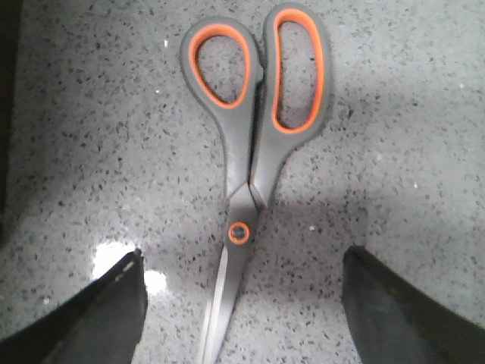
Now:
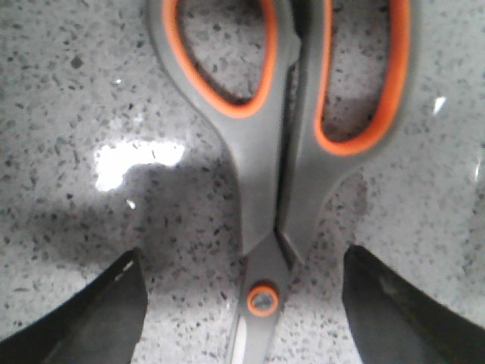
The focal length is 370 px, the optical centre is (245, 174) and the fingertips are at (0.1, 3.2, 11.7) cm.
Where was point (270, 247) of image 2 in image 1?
[244, 193]
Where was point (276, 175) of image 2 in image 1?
[249, 143]
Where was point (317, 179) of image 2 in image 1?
[275, 149]
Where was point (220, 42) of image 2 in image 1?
[219, 72]
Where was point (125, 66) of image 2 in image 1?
[164, 83]
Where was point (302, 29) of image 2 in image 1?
[264, 65]
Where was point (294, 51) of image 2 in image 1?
[259, 74]
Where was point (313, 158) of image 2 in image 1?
[272, 135]
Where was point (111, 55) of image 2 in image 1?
[157, 77]
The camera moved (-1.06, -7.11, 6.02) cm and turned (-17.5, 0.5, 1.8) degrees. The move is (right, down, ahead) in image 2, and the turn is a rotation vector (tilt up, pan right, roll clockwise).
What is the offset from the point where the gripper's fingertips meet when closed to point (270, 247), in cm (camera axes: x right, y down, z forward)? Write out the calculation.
In image 1: (244, 193)
Lens distortion: small
With the camera's turn undone = (244, 193) rotated by (17.5, -0.5, -1.8) degrees = (239, 78)
Parallax in y = 78 - 247 = -169 px
Pixels from centre = 78 - 174 = -96 px
Depth = (focal length * move down - pixels from centre * move ahead) / parallax = (370 * (-7.11) - (-96) * 6.02) / (-169) = (-2630.7 - (-577.92)) / (-169) = -2052.78 / (-169) = 12.1 cm
Right of the camera = (x - centre x) * depth / focal length = (270 - 245) * 12.1 / 370 = 0.8 cm
Down from the camera = (y - centre y) * depth / focal length = (247 - 174) * 12.1 / 370 = 2.4 cm
From the fingertips = (right, down, depth) - fingertips = (0.8, 2.4, 12.1) - (0.1, 3.2, 11.7) = (0.7, -0.8, 0.4) cm
Would the fingertips close on that exact spot? maybe
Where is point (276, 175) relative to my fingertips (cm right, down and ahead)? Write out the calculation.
In image 1: (249, 143)
Lens distortion: small
With the camera's turn undone = (249, 143) rotated by (17.5, -0.5, -1.8) degrees = (243, 22)
Parallax in y = 22 - 175 = -153 px
Pixels from centre = 22 - 174 = -152 px
Depth = (focal length * move down - pixels from centre * move ahead) / parallax = (370 * (-7.11) - (-152) * 6.02) / (-153) = (-2630.7 - (-915.04)) / (-153) = -1715.66 / (-153) = 11.2 cm
Right of the camera = (x - centre x) * depth / focal length = (276 - 245) * 11.2 / 370 = 0.9 cm
Down from the camera = (y - centre y) * depth / focal length = (175 - 174) * 11.2 / 370 = 0.0 cm
From the fingertips = (right, down, depth) - fingertips = (0.9, 0.0, 11.2) - (0.1, 3.2, 11.7) = (0.8, -3.2, -0.5) cm
Would the fingertips close on that exact spot? no
